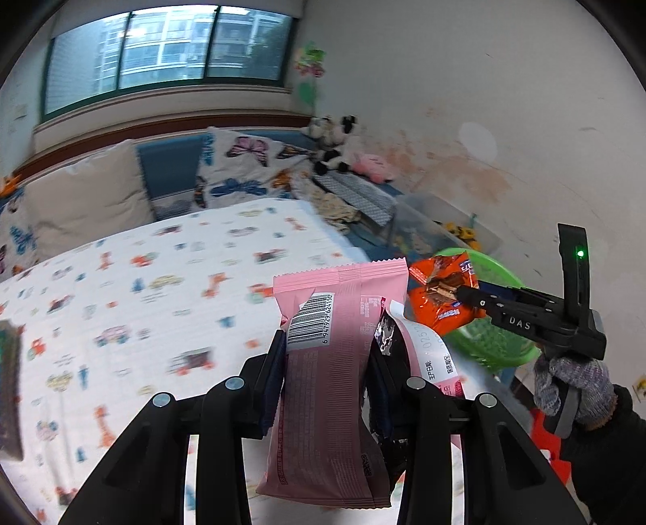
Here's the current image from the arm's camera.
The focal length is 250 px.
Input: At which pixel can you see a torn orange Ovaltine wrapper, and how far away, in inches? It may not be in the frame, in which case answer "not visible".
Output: (427, 311), 10.2 inches
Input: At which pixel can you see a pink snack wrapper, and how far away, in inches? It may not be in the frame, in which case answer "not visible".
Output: (323, 395), 3.6 inches
